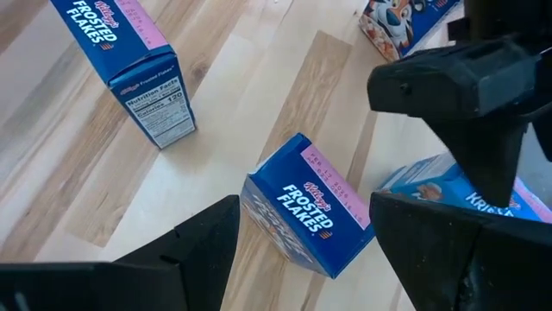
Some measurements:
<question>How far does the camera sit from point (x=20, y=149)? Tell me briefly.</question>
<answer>About 23.7 cm.</answer>
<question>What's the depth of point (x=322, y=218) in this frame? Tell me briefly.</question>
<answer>Depth: 15.5 cm.</answer>
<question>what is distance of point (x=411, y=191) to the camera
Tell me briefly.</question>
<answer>Roughly 23.5 cm.</answer>
